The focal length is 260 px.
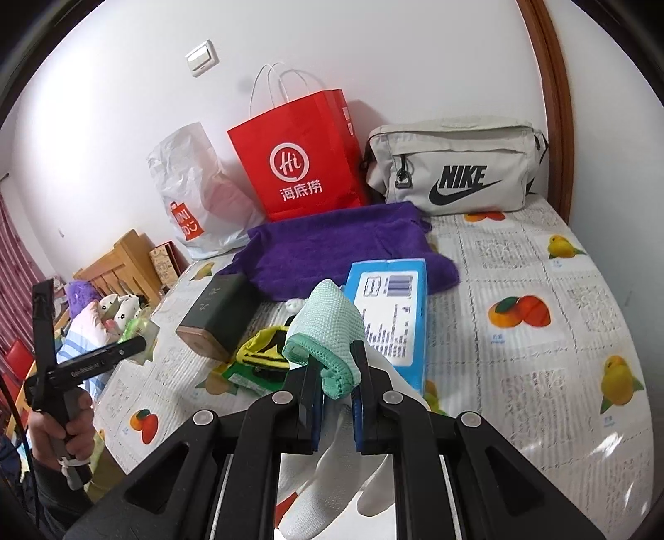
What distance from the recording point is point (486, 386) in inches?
7.99

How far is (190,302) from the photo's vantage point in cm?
48.4

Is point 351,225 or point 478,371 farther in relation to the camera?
point 351,225

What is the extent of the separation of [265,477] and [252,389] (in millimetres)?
269

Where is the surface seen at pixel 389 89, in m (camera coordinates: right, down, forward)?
(0.112, -0.417, 0.428)

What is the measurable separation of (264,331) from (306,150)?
1.124ft

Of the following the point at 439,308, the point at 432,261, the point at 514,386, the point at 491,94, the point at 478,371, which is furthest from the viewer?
the point at 491,94

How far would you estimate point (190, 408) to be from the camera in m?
0.278

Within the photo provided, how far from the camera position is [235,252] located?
59.2 cm

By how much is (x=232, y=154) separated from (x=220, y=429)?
703 mm

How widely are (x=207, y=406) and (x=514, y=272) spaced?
0.453 metres

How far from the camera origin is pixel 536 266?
0.287 metres

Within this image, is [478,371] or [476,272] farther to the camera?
[476,272]

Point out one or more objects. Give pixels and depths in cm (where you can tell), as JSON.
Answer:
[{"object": "limp glove", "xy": [328, 328], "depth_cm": 10.6}, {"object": "white glove", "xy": [332, 490]}]

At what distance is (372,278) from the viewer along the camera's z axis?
0.917 ft

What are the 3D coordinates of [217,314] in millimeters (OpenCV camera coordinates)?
(-164, 43, 320)

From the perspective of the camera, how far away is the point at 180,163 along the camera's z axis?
43.0 cm

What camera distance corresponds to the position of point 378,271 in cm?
28.5
